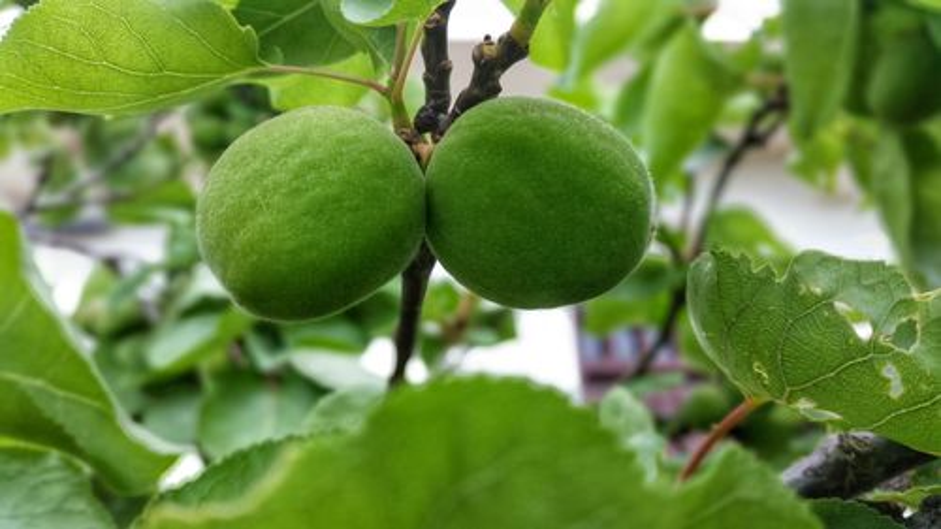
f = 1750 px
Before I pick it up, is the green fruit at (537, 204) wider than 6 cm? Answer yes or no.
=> No.
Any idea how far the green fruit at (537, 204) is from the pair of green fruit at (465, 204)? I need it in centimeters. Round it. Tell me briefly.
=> Straight-line distance, the green fruit at (537, 204) to the pair of green fruit at (465, 204): 1 cm.
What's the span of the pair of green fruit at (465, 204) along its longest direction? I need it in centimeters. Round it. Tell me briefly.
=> Tip to tip, the pair of green fruit at (465, 204) measures about 7 cm.
